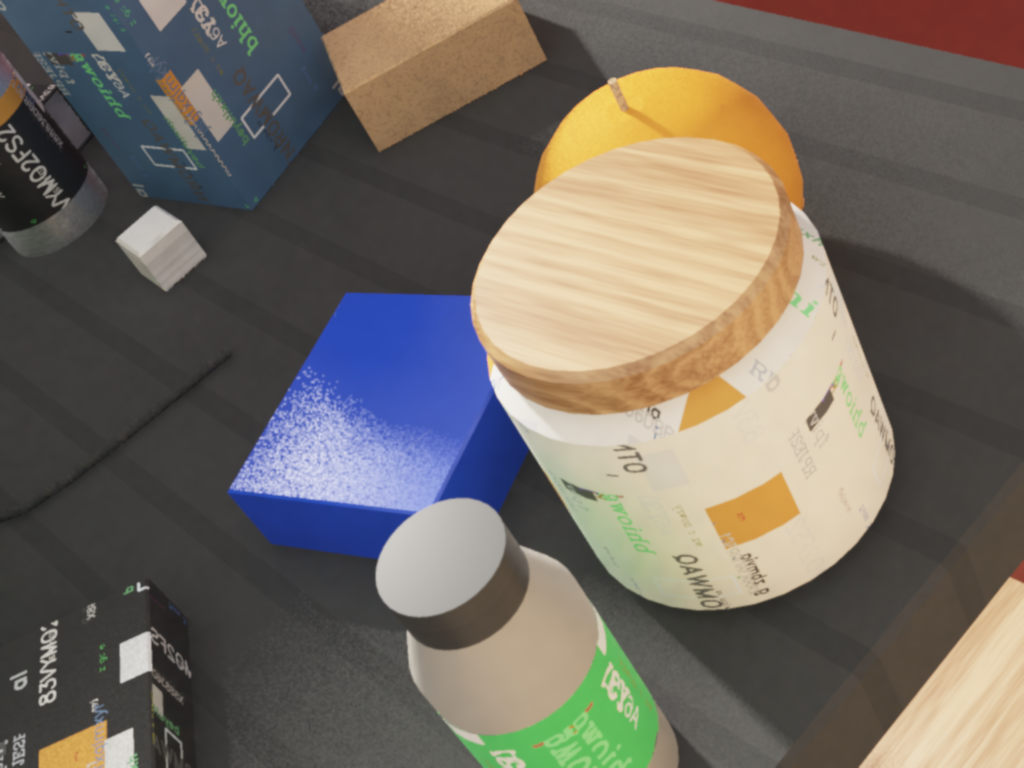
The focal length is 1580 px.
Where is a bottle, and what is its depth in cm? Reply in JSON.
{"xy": [515, 648], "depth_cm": 33.2}
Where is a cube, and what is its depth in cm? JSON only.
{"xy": [161, 248], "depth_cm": 60.3}
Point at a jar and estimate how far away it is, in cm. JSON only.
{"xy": [686, 372], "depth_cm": 34.7}
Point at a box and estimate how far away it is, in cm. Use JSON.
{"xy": [381, 428], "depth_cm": 46.6}
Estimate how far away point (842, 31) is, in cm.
55.0
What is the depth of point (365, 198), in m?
0.60
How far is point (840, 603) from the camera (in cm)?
39.7
